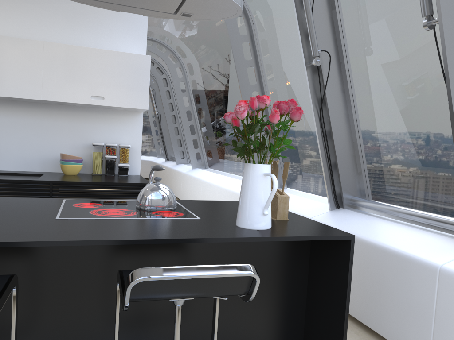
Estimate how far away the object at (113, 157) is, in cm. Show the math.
Endpoints: (92, 159), (129, 159)
Real size ≈ 36.3 cm
Size in pixels = 129 - 92 = 37 px
Focal length ≈ 390 px
Distance = focal length * real size / size in pixels = 390 * 36.3 / 37 = 382.6 cm
